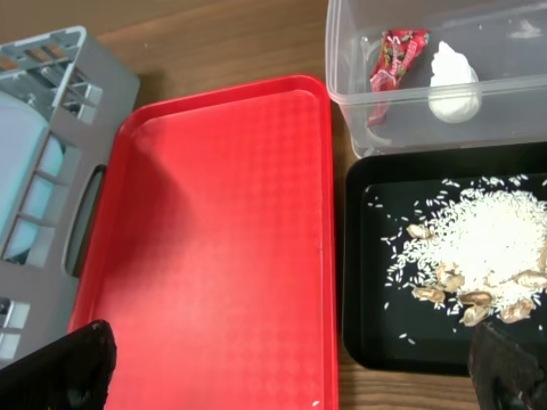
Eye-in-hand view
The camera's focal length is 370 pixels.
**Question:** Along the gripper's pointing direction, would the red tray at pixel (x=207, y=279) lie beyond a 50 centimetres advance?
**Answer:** no

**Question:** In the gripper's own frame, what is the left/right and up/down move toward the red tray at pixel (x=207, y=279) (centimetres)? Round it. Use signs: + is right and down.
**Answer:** [-9, 17]

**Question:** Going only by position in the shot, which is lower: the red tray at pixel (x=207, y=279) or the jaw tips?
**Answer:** the jaw tips

